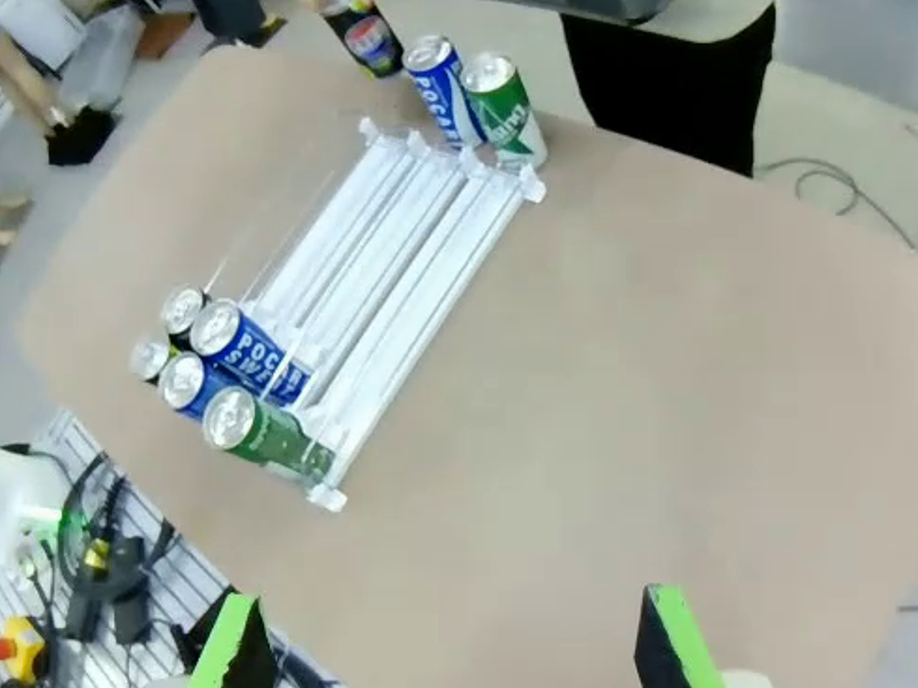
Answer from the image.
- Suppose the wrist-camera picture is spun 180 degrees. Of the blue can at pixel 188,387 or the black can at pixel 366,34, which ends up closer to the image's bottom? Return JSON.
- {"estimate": "the black can"}
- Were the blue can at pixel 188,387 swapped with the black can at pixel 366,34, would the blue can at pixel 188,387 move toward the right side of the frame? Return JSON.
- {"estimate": "yes"}
